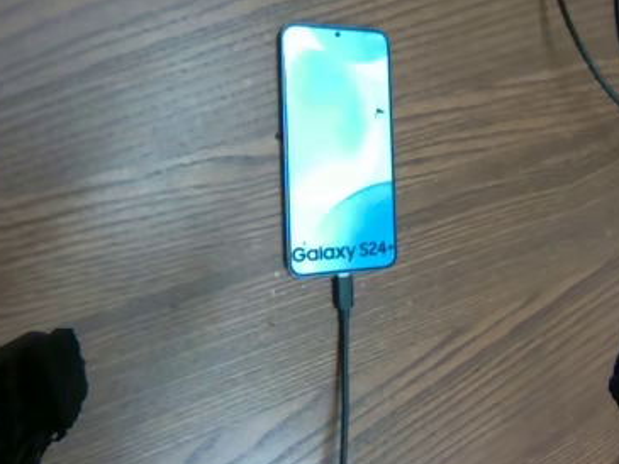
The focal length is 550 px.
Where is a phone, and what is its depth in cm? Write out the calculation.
Position in the image: (334, 56)
Opposite edges: (334, 28), (341, 272)
Apparent span = sqrt((341 - 334)^2 + (272 - 28)^2) = 244 px
Actual span ≈ 15.5 cm
Depth = focal length * actual span / apparent span = 550 * 15.5 / 244 = 34.9 cm
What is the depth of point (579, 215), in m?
0.44
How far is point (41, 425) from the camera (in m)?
0.09
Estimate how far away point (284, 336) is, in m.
0.34
